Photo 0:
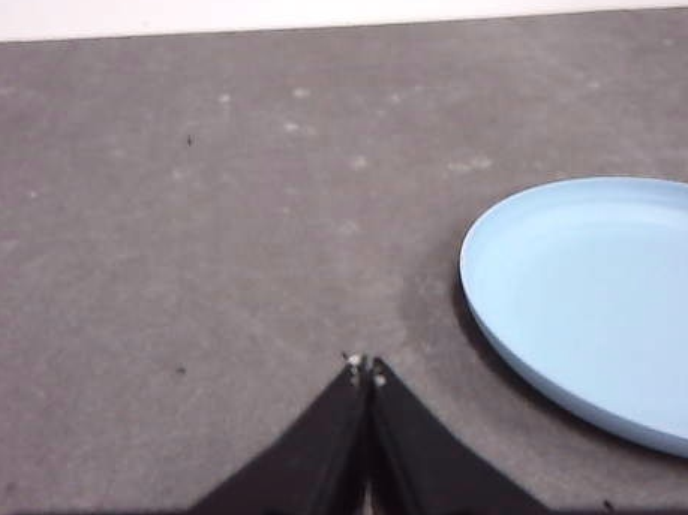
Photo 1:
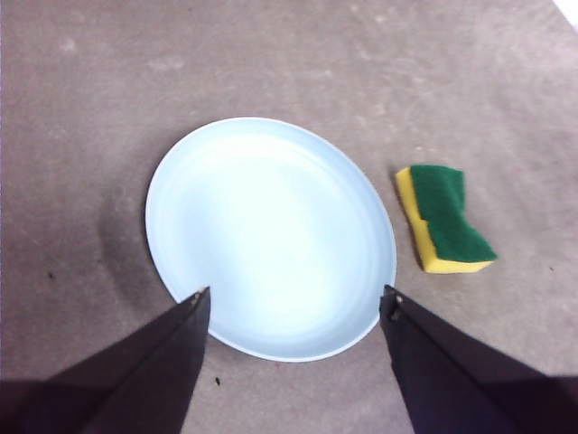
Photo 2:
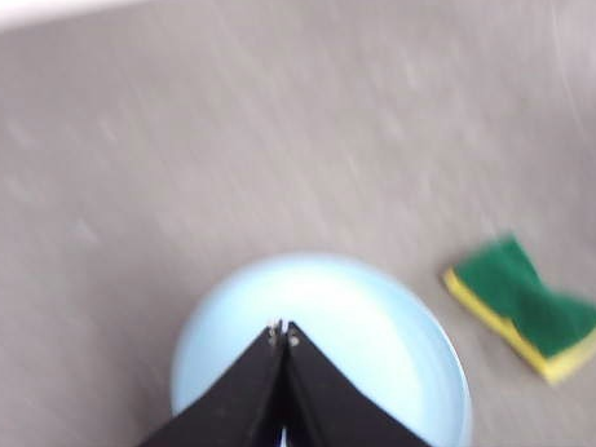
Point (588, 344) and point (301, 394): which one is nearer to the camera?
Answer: Point (301, 394)
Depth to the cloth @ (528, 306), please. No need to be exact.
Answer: 0.46 metres
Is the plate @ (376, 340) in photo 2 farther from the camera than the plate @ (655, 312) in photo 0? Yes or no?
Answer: Yes
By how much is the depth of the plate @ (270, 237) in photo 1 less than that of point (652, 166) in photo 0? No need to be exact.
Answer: 0.14 metres
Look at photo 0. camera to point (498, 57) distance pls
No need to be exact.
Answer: 0.67 metres
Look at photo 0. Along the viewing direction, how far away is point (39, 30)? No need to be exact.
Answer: 0.72 metres
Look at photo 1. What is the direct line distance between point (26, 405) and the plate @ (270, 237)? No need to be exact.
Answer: 0.28 metres
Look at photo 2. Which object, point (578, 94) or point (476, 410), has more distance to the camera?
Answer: Point (578, 94)
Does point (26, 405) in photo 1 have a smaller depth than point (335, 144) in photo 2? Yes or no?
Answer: Yes
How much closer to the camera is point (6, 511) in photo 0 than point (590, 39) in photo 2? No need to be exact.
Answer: 0.51 metres
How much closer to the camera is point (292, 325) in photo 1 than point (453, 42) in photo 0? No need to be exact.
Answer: 0.40 metres
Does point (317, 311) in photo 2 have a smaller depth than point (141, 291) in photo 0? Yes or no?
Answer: No
